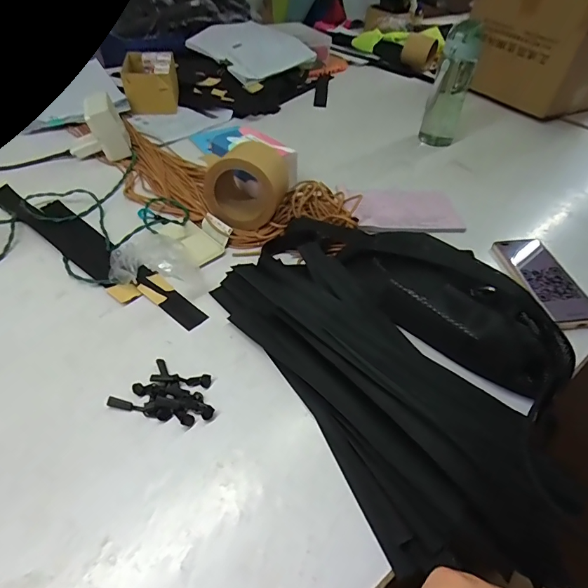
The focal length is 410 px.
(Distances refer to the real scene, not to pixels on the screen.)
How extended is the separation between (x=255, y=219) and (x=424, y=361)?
0.301 meters

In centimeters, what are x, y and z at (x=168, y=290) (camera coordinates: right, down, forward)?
(-15.7, -0.4, 51.0)

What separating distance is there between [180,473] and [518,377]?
35.4 cm

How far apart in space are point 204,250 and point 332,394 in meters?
0.284

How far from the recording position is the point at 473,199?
3.087ft

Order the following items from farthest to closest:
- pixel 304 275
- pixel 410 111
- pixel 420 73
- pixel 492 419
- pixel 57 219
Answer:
pixel 420 73, pixel 410 111, pixel 57 219, pixel 304 275, pixel 492 419

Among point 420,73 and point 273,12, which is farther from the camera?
point 273,12

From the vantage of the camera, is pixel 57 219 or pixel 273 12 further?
pixel 273 12

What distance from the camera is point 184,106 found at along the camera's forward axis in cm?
90.2

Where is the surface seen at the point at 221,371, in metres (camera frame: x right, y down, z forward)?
(-0.078, 0.083, 0.436)

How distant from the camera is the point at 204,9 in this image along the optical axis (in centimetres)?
178.4

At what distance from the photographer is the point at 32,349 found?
0.441 m

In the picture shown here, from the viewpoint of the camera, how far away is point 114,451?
1.219 ft

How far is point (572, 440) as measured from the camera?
1.723m

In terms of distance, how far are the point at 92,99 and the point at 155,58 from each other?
248 millimetres

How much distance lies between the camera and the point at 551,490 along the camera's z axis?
364mm

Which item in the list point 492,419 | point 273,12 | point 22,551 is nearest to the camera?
point 22,551

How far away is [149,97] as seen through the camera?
82.2 cm

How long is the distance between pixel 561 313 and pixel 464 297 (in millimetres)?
154

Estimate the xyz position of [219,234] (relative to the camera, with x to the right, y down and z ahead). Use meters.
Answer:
(-0.106, -0.085, 0.574)

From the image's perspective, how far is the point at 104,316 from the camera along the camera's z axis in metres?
0.475

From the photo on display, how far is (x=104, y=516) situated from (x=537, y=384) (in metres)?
0.433

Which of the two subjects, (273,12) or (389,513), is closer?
(389,513)
